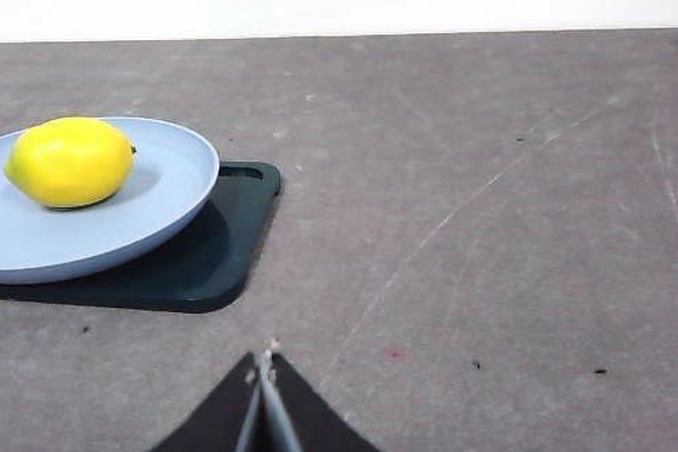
Is a rightward sweep from the image centre the one that risks meeting the lemon? Answer: no
If an object sitting exactly at the photo's centre swapped places with the black tray located at column 198, row 271, which way would the black tray located at column 198, row 271 move, right or left? Answer: right
Which direction, right or left, would a camera pan that heads away from the black tray located at column 198, row 271? Answer: right
